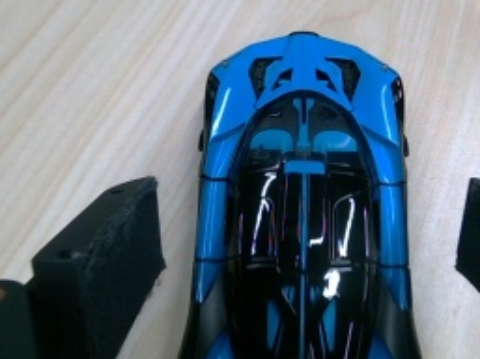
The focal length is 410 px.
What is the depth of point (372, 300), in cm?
11.0
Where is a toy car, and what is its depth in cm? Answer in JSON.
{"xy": [299, 331], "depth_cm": 10.3}
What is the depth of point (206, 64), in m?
0.17
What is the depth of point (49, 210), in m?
0.15
